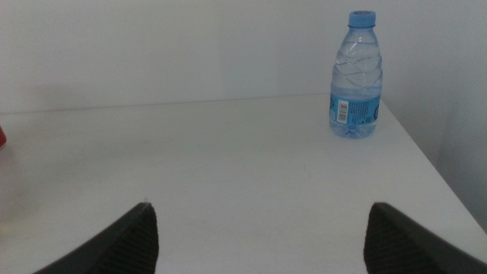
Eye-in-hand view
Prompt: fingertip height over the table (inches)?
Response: 7 in

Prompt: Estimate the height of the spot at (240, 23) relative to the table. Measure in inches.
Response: 5 in

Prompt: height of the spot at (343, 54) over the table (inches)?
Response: 5 in

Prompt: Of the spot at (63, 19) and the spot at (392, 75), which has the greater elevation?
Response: the spot at (63, 19)

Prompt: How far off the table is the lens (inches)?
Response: 10 in

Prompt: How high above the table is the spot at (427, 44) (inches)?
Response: 3 in

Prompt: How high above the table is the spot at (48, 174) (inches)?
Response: 0 in

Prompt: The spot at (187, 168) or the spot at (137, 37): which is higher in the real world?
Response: the spot at (137, 37)

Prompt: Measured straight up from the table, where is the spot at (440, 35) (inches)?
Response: 4 in

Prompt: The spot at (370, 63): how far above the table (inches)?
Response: 4 in

